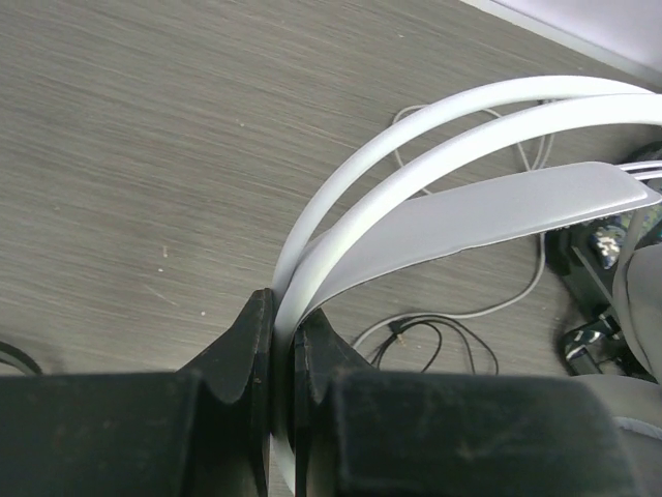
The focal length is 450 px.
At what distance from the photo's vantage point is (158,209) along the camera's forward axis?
403 mm

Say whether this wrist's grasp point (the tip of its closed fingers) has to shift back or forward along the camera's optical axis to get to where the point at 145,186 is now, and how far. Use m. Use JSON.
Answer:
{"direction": "forward", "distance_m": 0.253}

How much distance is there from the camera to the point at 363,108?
0.48 metres

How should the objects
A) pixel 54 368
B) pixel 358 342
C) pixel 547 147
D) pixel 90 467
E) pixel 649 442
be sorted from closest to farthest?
pixel 90 467, pixel 649 442, pixel 54 368, pixel 358 342, pixel 547 147

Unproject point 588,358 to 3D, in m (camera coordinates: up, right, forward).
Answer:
(-0.121, 0.281, 0.516)

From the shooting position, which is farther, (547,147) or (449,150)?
(547,147)

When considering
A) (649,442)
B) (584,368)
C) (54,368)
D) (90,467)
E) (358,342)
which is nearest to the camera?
(90,467)

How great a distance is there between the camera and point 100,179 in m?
0.39

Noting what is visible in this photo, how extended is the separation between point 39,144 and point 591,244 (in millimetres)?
552

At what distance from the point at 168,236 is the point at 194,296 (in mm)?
61

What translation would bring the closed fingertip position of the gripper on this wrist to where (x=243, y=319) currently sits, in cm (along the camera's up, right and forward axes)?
(0.0, -0.6, -3.4)

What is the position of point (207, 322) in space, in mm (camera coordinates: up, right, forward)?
(-69, -116, 409)

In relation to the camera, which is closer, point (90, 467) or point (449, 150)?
point (90, 467)

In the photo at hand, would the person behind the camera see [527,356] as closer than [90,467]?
No

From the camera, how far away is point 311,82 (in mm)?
465

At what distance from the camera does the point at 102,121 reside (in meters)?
0.39

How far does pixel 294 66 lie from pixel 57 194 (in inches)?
10.31

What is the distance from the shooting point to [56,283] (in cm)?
36.9

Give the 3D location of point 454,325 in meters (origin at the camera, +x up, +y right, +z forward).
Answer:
(-0.083, 0.131, 0.493)

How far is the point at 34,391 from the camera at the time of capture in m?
0.03

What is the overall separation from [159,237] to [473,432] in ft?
1.33

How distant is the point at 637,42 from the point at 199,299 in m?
0.62

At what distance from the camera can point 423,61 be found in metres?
0.51

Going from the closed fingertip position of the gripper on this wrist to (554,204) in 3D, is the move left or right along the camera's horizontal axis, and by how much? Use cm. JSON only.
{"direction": "right", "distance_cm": 7.0}

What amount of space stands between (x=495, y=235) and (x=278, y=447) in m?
0.07

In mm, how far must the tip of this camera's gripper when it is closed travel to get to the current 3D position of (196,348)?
287

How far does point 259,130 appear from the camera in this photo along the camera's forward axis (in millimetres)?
442
